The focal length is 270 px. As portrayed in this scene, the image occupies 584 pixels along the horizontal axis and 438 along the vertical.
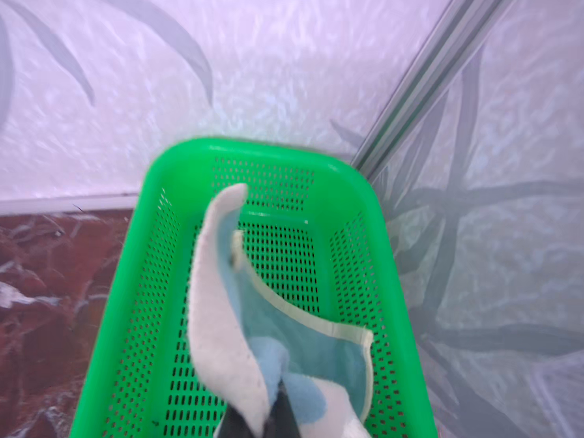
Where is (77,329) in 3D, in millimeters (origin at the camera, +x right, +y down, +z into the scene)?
(-233, 113, 259)

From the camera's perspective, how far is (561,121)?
24.6 cm

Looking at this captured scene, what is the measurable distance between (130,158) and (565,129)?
1.426ft

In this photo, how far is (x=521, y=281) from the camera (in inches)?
11.01

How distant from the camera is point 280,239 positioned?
376 mm

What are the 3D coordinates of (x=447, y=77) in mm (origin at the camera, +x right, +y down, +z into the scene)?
(167, -145, 321)

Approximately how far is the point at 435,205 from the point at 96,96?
403 mm

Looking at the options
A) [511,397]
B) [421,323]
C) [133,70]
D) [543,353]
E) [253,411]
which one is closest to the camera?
[253,411]

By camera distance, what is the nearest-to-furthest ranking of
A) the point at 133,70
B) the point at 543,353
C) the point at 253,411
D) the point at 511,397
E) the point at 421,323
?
1. the point at 253,411
2. the point at 133,70
3. the point at 543,353
4. the point at 511,397
5. the point at 421,323

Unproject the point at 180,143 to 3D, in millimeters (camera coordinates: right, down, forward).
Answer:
(-133, -84, 300)

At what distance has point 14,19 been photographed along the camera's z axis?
0.619 ft

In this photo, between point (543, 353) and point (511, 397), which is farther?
point (511, 397)

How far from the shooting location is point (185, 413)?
0.25 m

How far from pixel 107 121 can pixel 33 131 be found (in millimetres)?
82

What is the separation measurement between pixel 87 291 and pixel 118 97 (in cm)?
20.8

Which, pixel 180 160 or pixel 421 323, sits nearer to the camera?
pixel 180 160

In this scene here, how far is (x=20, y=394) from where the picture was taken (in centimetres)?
22.1

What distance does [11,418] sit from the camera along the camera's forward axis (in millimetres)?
212

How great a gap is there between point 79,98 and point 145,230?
0.501 feet

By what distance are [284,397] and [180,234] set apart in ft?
0.93

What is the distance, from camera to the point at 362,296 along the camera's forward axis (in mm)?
308

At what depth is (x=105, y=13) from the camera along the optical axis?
20.6cm

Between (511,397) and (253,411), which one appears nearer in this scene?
(253,411)
